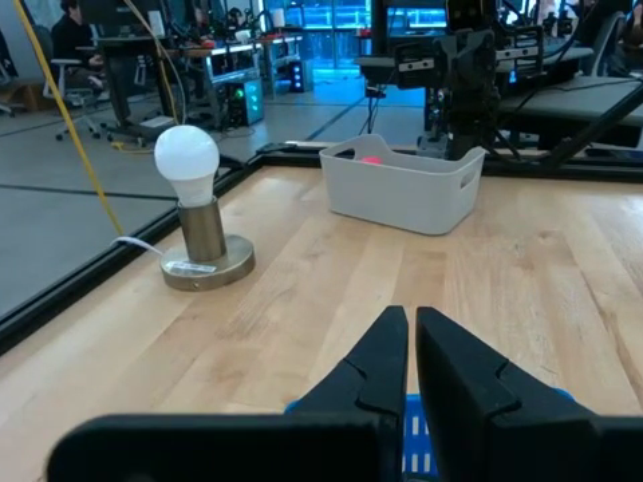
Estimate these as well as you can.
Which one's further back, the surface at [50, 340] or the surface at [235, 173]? The surface at [235, 173]
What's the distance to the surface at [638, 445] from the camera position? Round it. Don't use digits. Three centimetres
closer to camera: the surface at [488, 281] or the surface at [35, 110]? The surface at [488, 281]
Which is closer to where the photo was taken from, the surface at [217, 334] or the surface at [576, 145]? The surface at [217, 334]
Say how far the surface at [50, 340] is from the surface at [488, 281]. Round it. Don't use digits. Forty-one centimetres
